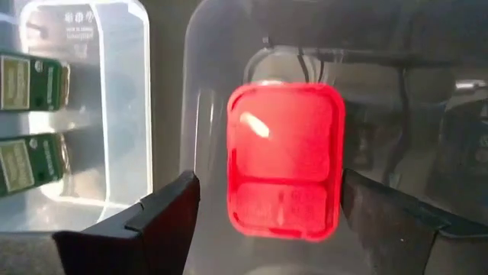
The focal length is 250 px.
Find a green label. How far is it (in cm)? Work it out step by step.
Position in the image: (14, 155)
Edge pixels: (10, 142), (21, 188)
Size in the image = sqrt((21 - 10)^2 + (188 - 142)^2) = 47 px
Real size ≈ 3.5 cm
Depth = focal length * real size / size in the image = 250 * 3.5 / 47 = 18.6 cm
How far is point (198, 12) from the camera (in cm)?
17.4
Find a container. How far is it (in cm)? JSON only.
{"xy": [90, 33], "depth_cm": 18.8}
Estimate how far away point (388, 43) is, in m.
0.153
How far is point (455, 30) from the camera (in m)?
0.146
